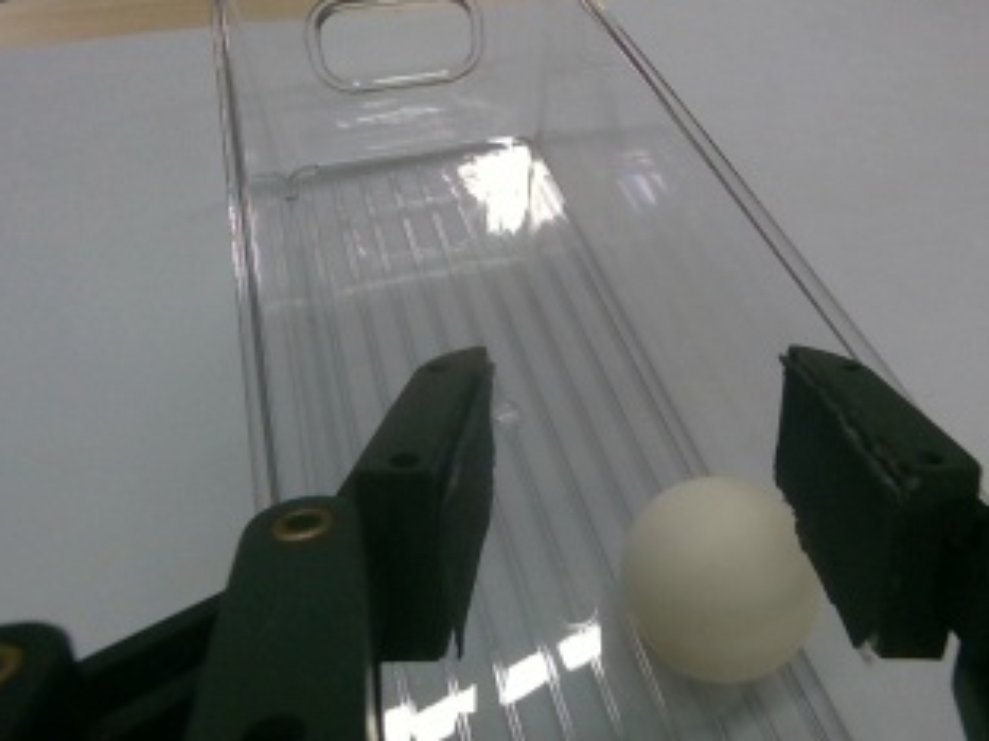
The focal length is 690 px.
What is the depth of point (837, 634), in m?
0.160
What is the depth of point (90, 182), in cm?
24.0
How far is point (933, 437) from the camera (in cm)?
7.5
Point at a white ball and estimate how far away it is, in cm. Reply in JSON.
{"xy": [720, 577], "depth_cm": 12.9}
